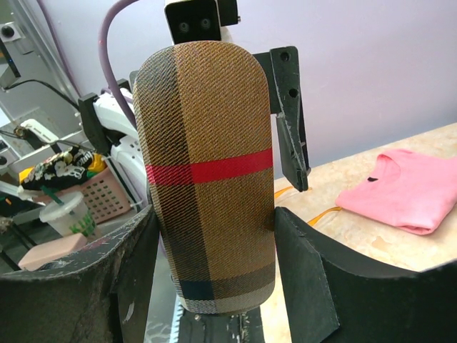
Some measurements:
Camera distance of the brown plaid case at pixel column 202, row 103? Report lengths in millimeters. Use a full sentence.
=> The camera sees the brown plaid case at pixel column 202, row 103 at a depth of 116 millimeters.
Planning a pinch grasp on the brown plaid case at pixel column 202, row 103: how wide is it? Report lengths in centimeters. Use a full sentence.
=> The width across the brown plaid case at pixel column 202, row 103 works out to 5.8 centimeters.
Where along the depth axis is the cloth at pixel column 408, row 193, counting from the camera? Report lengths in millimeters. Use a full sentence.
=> The depth of the cloth at pixel column 408, row 193 is 561 millimeters.
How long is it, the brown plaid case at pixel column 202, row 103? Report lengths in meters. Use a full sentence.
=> The longest measurement of the brown plaid case at pixel column 202, row 103 is around 0.131 meters.
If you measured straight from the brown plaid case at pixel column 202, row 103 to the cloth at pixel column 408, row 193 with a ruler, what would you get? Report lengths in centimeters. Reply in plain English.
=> Straight-line distance, the brown plaid case at pixel column 202, row 103 to the cloth at pixel column 408, row 193: 58.7 centimeters.
